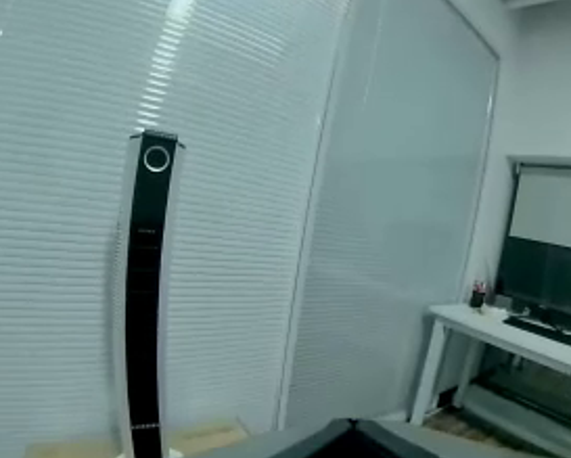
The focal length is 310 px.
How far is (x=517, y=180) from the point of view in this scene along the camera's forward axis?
179.6 cm

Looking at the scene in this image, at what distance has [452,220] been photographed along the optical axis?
61.17 inches

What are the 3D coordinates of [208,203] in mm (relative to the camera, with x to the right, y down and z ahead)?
(-226, -74, 940)

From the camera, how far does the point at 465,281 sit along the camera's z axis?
1692mm

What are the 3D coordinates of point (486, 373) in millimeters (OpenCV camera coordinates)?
(1601, 1177, 2052)

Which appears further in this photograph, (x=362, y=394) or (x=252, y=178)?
(x=362, y=394)

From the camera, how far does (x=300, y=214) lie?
1092 millimetres

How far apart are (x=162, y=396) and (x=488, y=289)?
2.011 meters

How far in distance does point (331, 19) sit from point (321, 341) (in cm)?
122.3

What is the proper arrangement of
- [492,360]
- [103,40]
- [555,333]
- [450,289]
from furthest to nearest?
[492,360]
[450,289]
[555,333]
[103,40]

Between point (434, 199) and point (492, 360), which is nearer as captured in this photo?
point (434, 199)

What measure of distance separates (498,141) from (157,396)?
7.065ft

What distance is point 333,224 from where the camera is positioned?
116.6cm

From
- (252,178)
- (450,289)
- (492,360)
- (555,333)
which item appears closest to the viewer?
(252,178)

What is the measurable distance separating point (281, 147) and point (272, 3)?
0.477 meters

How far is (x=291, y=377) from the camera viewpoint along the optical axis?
115.3 cm

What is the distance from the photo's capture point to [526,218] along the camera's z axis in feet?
5.636

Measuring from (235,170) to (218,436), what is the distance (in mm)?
839

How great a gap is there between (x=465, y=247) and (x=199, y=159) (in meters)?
1.528

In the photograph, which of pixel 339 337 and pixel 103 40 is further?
pixel 339 337

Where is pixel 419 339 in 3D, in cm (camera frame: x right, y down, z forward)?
(71.9, 60.9, 154.6)

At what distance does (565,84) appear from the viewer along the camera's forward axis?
1418 mm

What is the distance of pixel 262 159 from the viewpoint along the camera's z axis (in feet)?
3.291
